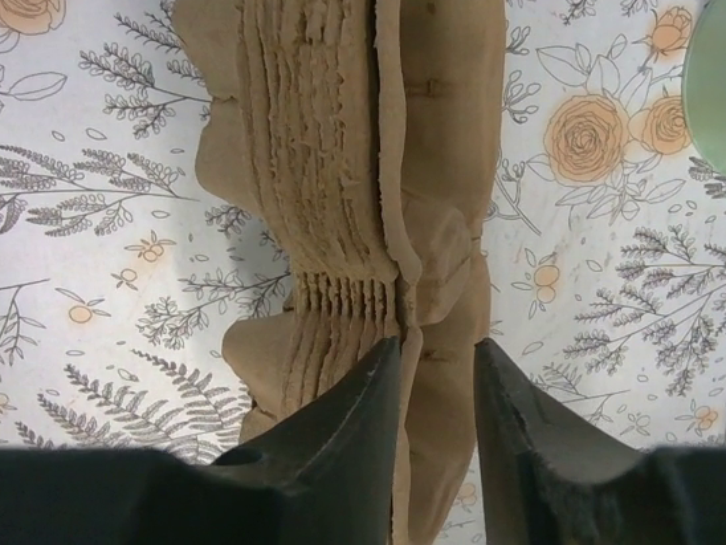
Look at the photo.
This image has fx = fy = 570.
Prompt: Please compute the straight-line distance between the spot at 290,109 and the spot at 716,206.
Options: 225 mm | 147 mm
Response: 225 mm

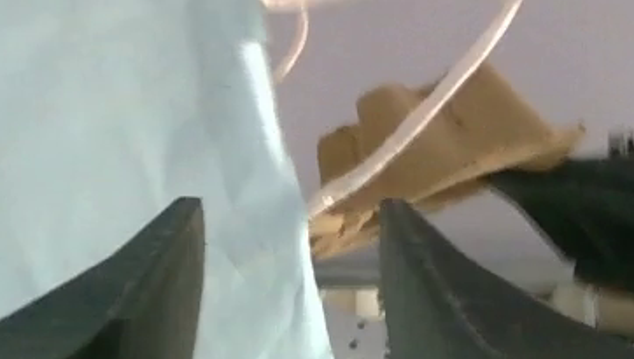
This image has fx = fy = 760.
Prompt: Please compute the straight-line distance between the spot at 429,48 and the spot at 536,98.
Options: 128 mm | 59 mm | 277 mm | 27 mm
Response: 128 mm

